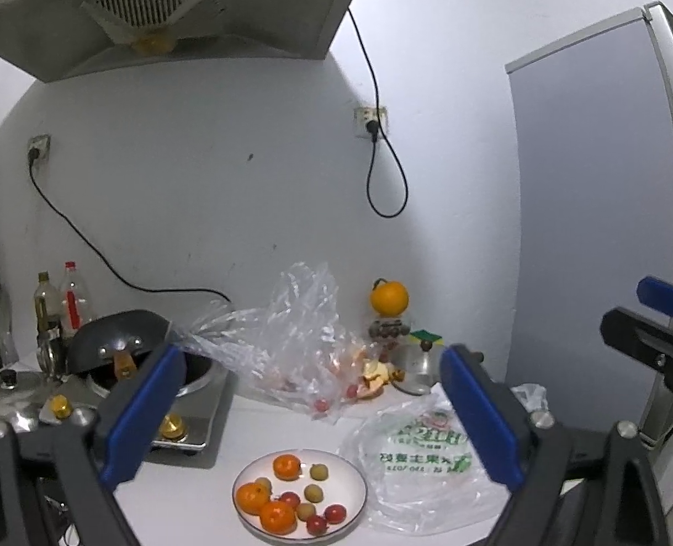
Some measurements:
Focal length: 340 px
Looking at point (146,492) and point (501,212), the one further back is point (501,212).
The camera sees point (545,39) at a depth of 0.99 m.
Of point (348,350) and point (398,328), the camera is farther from point (398,328).
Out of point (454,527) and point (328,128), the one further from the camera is point (328,128).
